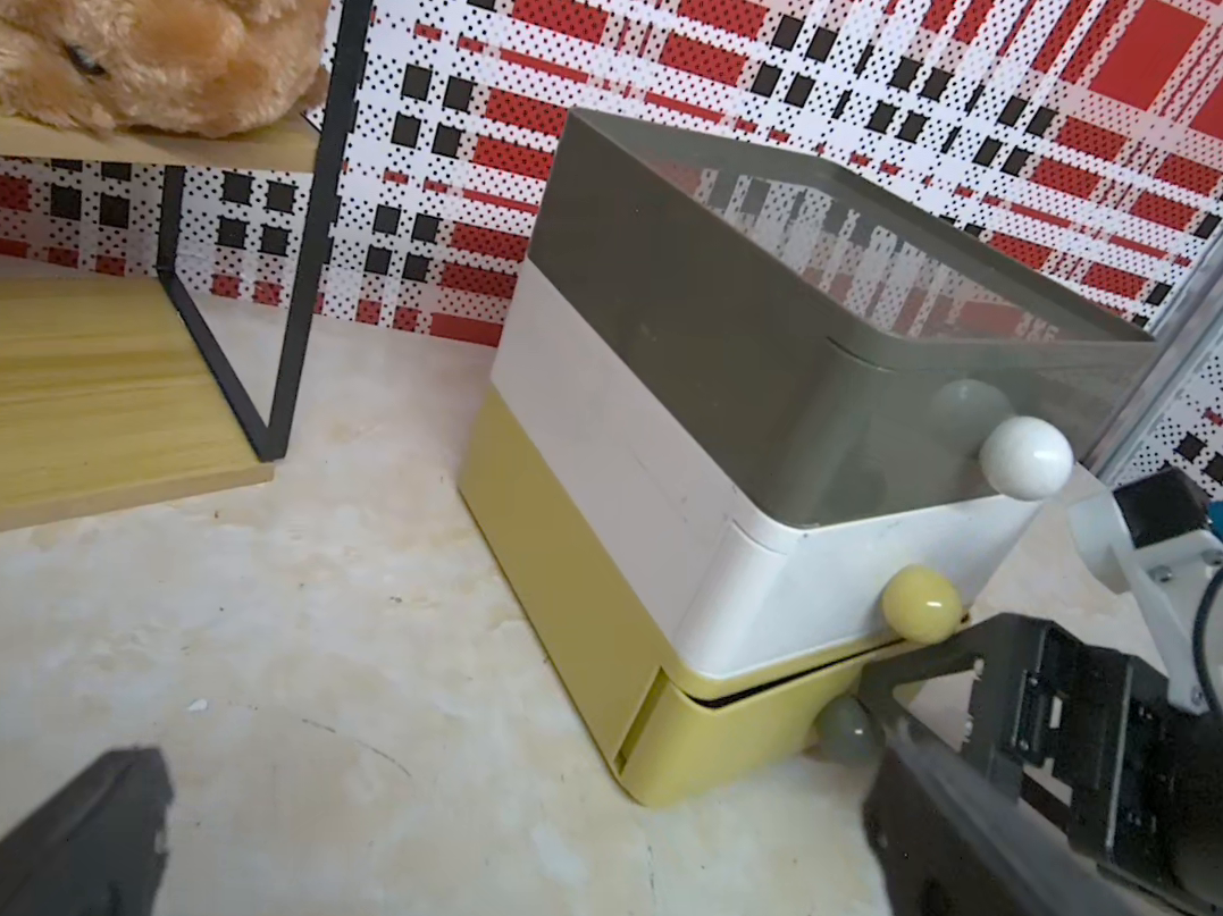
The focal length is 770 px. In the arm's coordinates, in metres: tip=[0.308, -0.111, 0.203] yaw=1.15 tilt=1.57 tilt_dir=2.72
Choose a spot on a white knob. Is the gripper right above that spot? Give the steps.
White knob: at (1023, 453)
Where the gripper would land: below the picture
Offset right in the picture ≈ 0.188 m
Offset up in the picture ≈ 0.162 m
Picture right, in the arm's axes = (cos(yaw), sin(yaw)) = (cos(1.15), sin(1.15)) = (0.408, 0.913)
Picture up, in the arm's axes = (-sin(yaw), cos(yaw)) = (-0.913, 0.408)
Move = offset right × picture right + offset up × picture up = 0.188 × (0.408, 0.913) + 0.162 × (-0.913, 0.408) = (-0.071, 0.238) m
Target = tip + move = (0.308, -0.111) + (-0.071, 0.238) = (0.237, 0.127) m
Length of the move = √((-0.071)² + 0.238²) = 0.248 m
Lined up (within 0.02 m)? 0.248 ≥ 0.02, so no
